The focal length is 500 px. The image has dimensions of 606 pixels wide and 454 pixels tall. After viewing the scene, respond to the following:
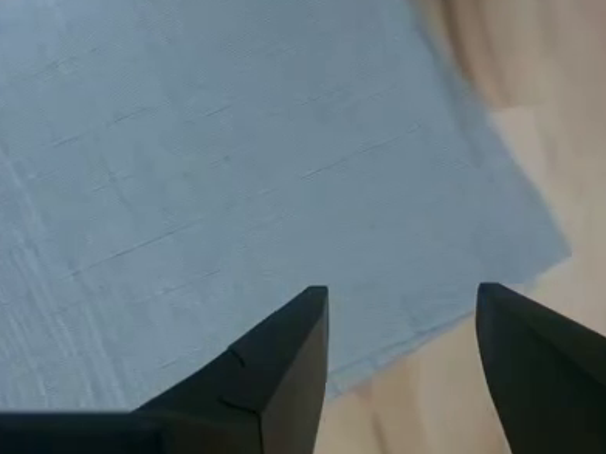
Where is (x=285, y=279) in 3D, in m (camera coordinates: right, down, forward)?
(-0.007, 0.024, 0.235)

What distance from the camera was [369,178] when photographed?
23.5 cm

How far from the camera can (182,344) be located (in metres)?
0.239

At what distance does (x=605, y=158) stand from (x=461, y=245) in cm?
7.8

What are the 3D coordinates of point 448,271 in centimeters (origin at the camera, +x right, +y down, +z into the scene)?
(6.6, 2.0, 22.2)

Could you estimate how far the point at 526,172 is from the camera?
22.3 centimetres

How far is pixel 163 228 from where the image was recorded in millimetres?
249

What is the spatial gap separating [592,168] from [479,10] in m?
0.095

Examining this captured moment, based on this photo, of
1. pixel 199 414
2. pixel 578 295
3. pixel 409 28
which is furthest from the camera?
pixel 409 28

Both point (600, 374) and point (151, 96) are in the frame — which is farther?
point (151, 96)

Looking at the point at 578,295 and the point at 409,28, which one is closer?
the point at 578,295

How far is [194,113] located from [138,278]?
85 mm

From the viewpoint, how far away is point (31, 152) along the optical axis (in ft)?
0.875

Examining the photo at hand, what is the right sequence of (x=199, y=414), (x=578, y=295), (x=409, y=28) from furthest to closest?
(x=409, y=28) > (x=578, y=295) > (x=199, y=414)

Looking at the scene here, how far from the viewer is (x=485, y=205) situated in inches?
8.82

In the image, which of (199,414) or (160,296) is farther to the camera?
(160,296)

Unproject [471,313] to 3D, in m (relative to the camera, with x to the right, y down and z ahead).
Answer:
(0.076, 0.039, 0.218)

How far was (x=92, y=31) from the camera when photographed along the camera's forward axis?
0.890ft

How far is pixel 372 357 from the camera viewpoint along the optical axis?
223mm

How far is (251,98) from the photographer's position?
251 millimetres

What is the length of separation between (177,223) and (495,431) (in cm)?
17.3

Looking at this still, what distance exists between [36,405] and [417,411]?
176 mm

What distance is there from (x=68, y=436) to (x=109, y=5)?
284 millimetres
